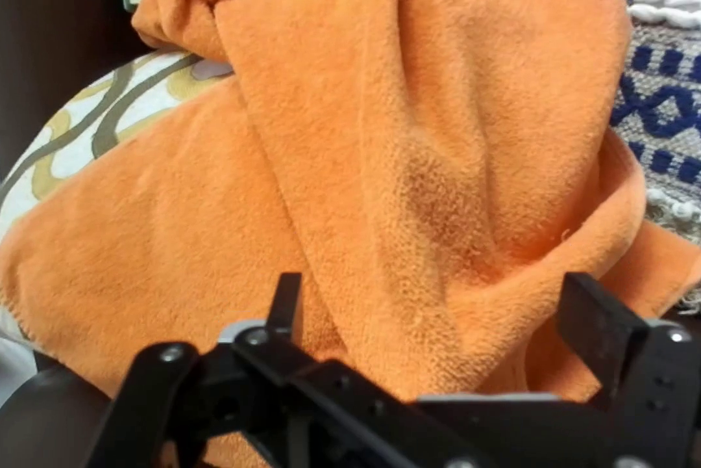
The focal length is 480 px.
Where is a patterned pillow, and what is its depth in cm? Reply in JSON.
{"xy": [115, 108], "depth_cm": 36.6}
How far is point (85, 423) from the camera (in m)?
0.395
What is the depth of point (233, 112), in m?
0.286
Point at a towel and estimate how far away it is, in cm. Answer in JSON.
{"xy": [401, 164], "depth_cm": 18.9}
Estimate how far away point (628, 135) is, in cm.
39.0
